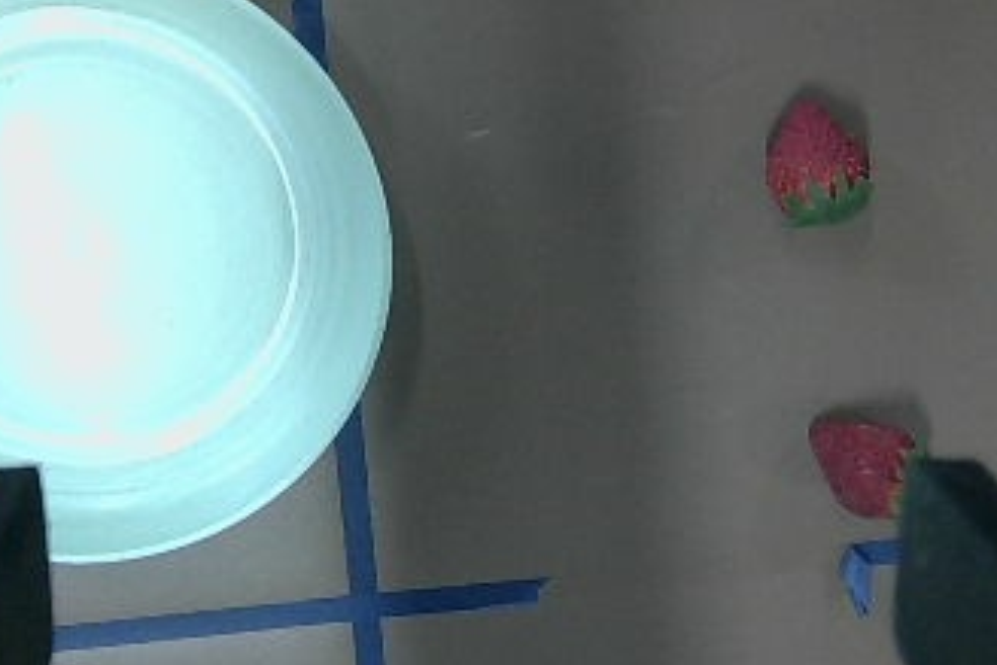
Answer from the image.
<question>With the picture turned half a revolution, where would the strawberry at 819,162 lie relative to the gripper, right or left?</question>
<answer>left</answer>
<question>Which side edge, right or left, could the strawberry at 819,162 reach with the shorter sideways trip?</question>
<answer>right</answer>
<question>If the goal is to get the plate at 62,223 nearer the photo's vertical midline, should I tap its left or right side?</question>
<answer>left</answer>
